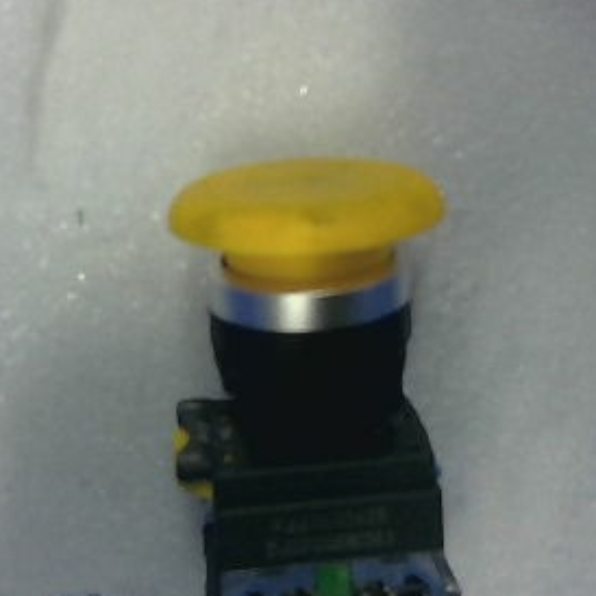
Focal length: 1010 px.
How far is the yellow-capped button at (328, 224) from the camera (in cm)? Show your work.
Actual size: about 3.5 cm
Endpoints: (170, 224), (433, 224)
Apparent size = 433 - 170 = 263 px
Distance from the camera = focal length * actual size / apparent size = 1010 * 3.5 / 263 = 13.4 cm
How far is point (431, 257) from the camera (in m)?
0.17
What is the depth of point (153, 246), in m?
0.16
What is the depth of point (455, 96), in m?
0.17
